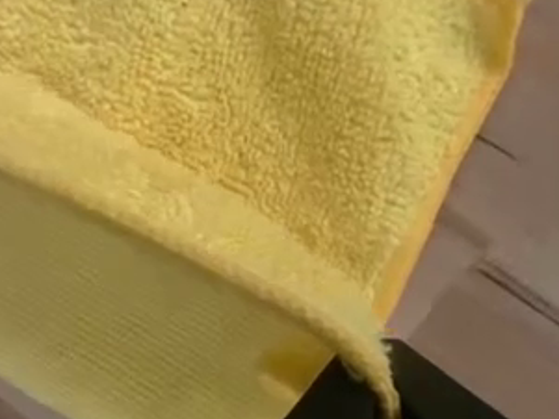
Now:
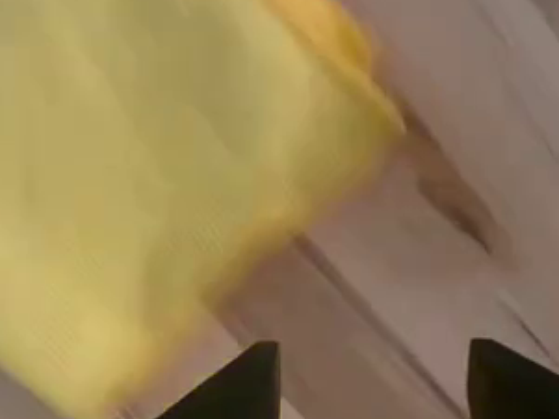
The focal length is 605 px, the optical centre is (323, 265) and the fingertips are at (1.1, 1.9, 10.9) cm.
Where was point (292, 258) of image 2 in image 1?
[469, 286]
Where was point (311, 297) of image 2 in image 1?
[506, 328]
